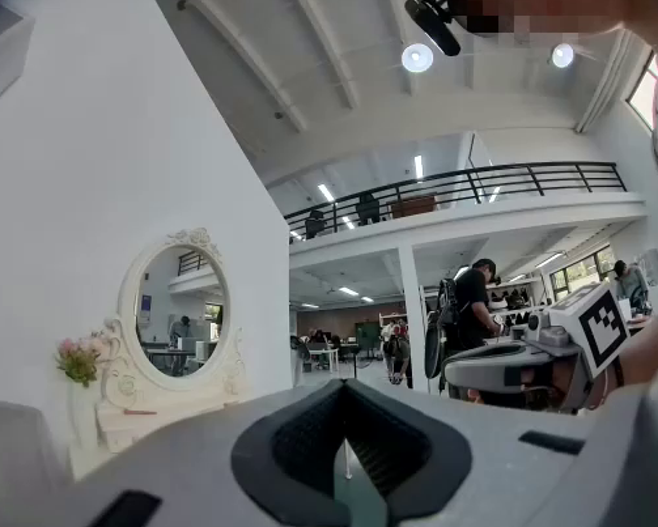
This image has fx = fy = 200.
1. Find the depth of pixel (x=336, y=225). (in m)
3.842 metres.
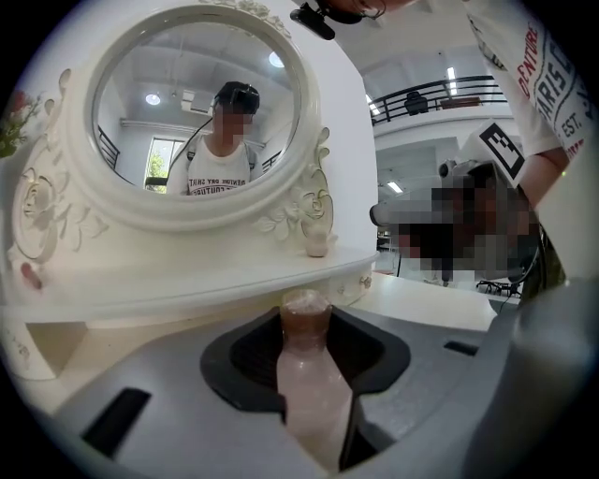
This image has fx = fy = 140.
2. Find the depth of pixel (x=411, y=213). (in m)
0.109 metres.
